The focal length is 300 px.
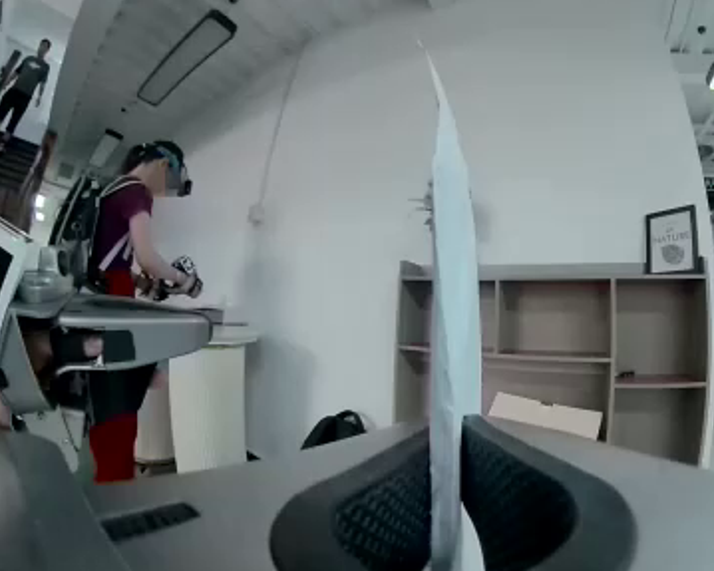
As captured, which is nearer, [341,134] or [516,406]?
[516,406]

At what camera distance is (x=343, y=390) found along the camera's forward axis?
1.251 metres

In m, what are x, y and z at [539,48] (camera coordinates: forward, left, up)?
(0.867, -0.681, 1.003)

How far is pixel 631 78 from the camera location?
637mm

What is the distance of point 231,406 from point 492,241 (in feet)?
3.950

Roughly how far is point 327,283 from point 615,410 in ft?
3.927

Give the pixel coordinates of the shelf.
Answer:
(555,349)

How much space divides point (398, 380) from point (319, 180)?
3.421ft

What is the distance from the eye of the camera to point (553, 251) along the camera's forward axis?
0.790m

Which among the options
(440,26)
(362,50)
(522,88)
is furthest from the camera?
(362,50)

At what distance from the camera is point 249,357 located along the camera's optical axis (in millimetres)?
1662

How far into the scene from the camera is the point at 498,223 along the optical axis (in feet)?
3.008

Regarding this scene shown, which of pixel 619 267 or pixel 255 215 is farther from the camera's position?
pixel 255 215

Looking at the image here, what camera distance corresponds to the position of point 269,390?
153.7cm

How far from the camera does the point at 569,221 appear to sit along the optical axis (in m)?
0.764

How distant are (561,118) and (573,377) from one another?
0.908 meters

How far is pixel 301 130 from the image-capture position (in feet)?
5.501

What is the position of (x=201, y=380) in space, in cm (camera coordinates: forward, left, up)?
(110.7, 57.9, -34.3)
